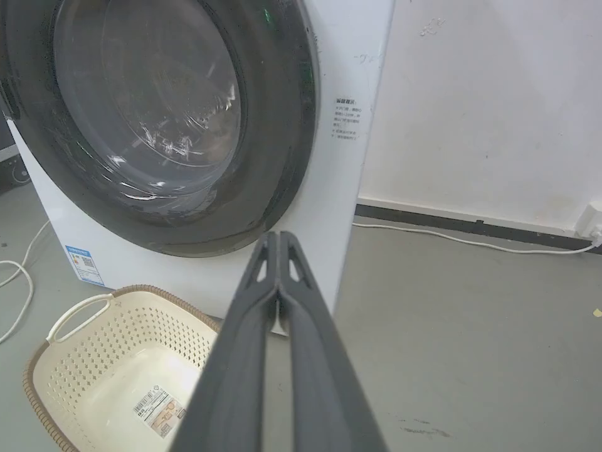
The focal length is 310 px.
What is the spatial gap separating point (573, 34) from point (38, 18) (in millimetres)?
1019

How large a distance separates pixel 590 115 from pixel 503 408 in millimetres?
717

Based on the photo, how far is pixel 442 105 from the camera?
825 millimetres

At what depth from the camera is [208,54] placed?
0.382 metres

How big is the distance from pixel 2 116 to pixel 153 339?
1046mm

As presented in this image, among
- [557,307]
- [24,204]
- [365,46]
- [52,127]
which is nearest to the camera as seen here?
[365,46]

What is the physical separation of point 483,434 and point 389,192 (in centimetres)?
64.8

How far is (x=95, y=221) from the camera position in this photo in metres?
0.515

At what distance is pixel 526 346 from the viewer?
69.2 cm

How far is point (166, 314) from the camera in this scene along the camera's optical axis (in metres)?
0.556

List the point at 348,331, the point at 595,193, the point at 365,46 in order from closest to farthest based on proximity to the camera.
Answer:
1. the point at 365,46
2. the point at 348,331
3. the point at 595,193

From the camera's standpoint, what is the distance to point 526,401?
593 millimetres

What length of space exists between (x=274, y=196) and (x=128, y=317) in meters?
0.403

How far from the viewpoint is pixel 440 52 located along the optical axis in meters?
0.761

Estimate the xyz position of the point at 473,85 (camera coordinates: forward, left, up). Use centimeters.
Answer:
(78.8, -42.6, 34.8)

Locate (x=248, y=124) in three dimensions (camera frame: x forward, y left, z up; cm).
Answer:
(34.9, 6.1, 11.7)

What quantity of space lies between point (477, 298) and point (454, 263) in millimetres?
129

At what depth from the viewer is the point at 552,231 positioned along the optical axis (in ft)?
3.110

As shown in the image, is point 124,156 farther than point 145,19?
Yes

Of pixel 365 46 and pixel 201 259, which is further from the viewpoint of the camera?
pixel 201 259

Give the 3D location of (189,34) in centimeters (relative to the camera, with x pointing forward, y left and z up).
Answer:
(37.1, 14.1, 24.4)

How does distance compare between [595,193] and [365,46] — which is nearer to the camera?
[365,46]

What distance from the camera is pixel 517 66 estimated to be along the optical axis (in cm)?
75.0
